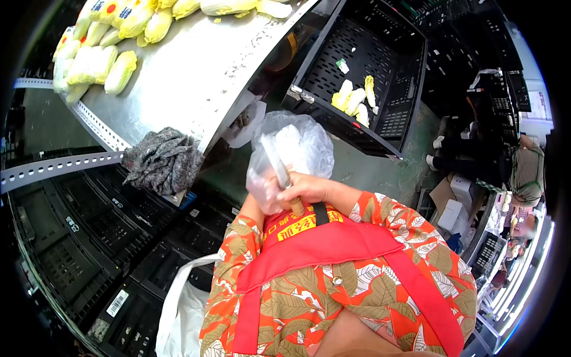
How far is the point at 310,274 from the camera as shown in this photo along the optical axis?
0.670ft

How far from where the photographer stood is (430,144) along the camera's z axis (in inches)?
45.47

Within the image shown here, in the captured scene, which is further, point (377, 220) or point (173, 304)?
point (377, 220)

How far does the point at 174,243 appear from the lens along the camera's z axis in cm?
48.2

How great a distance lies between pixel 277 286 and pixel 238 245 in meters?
0.167

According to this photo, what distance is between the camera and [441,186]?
3.292 ft

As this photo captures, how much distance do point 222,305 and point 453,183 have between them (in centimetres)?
169.1

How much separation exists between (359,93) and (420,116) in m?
0.992

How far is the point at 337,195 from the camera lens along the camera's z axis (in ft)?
1.165

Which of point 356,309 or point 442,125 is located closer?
point 356,309

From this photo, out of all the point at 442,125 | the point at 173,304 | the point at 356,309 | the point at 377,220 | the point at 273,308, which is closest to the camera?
the point at 356,309

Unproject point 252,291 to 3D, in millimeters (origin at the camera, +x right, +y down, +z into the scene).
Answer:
(-33, 150, 204)

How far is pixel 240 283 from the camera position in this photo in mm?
232

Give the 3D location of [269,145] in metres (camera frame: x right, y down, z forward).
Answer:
(-0.015, -0.049, 0.297)

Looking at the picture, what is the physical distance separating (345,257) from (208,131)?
366mm

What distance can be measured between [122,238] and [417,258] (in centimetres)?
65.6

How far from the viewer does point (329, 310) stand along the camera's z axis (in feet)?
0.528

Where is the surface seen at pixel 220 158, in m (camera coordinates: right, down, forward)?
(-0.261, -0.079, 0.801)

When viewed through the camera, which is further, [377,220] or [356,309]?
[377,220]

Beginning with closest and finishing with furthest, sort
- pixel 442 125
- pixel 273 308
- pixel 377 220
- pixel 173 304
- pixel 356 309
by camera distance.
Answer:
pixel 356 309 < pixel 273 308 < pixel 173 304 < pixel 377 220 < pixel 442 125

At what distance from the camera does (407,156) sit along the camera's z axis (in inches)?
47.59

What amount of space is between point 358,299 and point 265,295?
4.51 inches

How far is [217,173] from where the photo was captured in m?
1.088
